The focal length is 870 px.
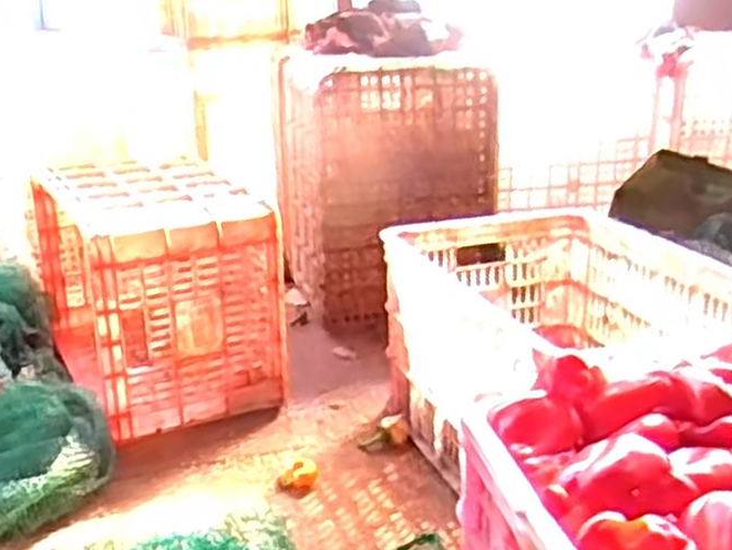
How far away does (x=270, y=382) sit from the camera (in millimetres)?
1411

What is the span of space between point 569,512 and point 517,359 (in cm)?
35.1

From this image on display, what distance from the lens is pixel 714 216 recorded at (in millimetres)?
1794

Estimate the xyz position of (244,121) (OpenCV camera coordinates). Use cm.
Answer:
(-33.0, -41.5, 234.6)

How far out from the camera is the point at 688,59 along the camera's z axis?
179.3 centimetres

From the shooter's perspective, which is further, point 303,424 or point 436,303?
point 303,424

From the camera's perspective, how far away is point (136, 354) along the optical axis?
1.28m

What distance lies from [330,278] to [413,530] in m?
0.72

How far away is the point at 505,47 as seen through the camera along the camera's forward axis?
207.5 centimetres

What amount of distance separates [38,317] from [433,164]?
0.84 meters

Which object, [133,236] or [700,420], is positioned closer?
[700,420]

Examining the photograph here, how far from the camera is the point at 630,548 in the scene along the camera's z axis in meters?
0.56

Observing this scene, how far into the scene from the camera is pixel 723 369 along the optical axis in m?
0.82

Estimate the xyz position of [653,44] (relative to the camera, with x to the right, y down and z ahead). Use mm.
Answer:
(586, -468, 1806)

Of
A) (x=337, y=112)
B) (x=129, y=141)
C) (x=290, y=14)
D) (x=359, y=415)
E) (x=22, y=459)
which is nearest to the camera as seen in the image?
(x=22, y=459)

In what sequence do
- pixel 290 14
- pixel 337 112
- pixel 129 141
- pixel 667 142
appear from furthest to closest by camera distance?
1. pixel 290 14
2. pixel 129 141
3. pixel 667 142
4. pixel 337 112

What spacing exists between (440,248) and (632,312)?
0.31 meters

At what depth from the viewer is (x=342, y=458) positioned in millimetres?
1273

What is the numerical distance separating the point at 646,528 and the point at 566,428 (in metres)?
0.20

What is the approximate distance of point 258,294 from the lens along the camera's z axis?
140.1cm

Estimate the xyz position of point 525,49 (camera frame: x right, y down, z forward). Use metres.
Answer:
(0.369, -0.523, 2.041)

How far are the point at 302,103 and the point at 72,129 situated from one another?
0.80 m

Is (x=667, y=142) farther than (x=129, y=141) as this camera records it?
No
